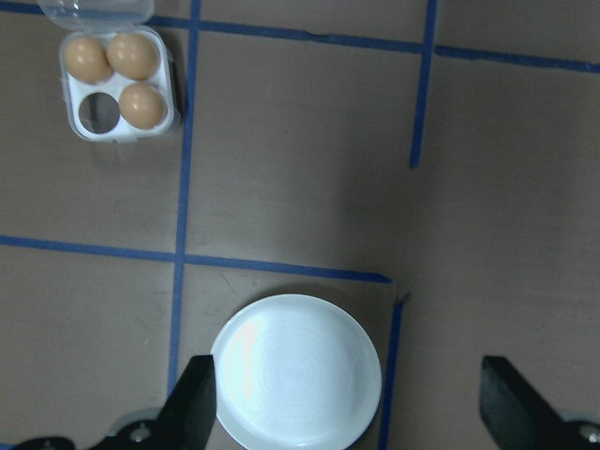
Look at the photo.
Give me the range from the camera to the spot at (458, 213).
Measured from the camera, the spot at (458, 213) is 45.9 cm away.
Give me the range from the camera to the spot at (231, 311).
Measured from the camera, the spot at (231, 311) is 47.2 cm away.
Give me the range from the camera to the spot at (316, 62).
Measured from the camera, the spot at (316, 62) is 44.5 cm away.
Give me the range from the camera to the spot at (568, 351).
Measured from the camera, the spot at (568, 351) is 47.2 cm away.
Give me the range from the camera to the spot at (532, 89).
Measured from the camera, the spot at (532, 89) is 44.5 cm away.
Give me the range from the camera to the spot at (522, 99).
Measured from the camera, the spot at (522, 99) is 44.7 cm away.
